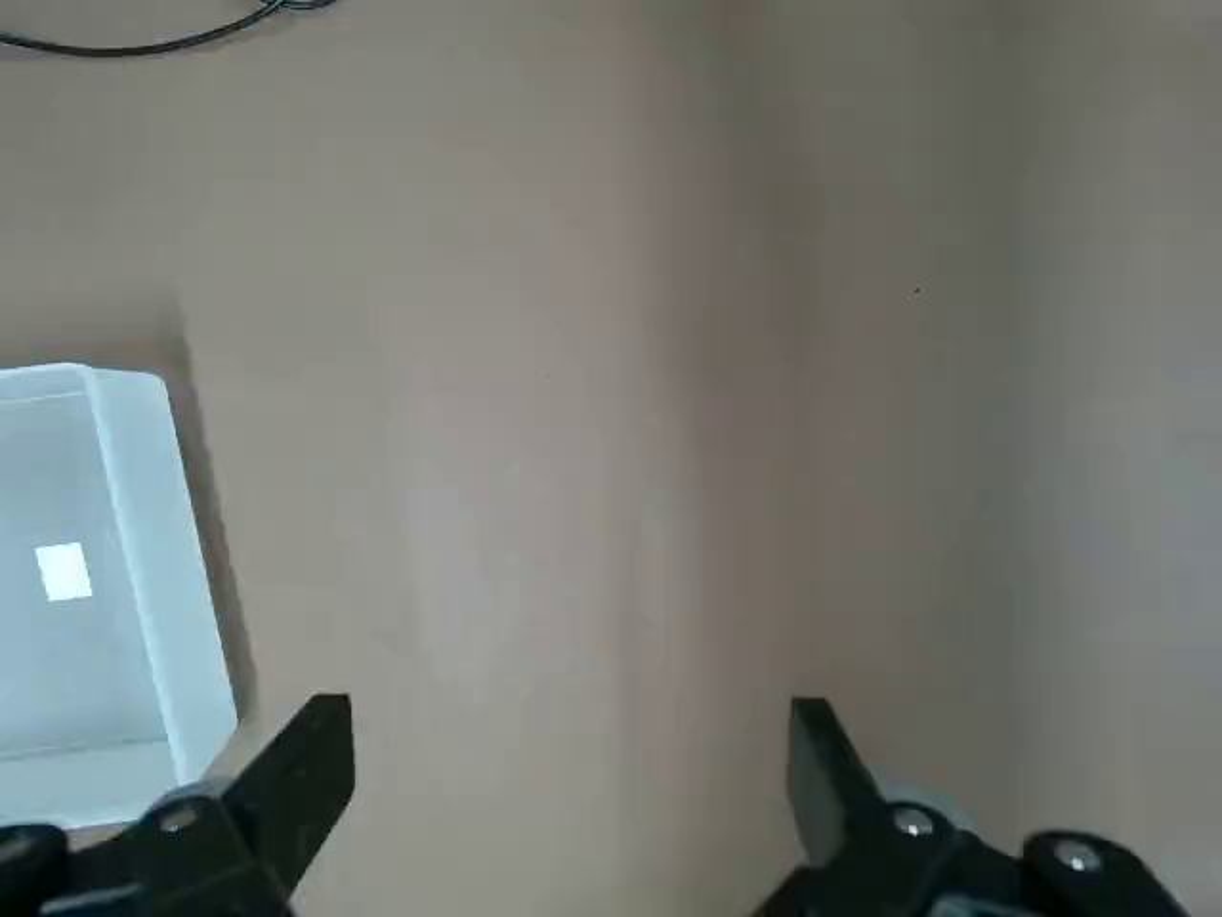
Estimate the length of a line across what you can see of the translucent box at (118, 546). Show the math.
Actual size ~ 31.5 cm
Opposite edges: (118, 371), (118, 820)
Size in the image = 820 - 371 = 449 px
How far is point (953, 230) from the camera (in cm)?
57.8
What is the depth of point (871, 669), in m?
0.626
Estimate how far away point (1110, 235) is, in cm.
58.1
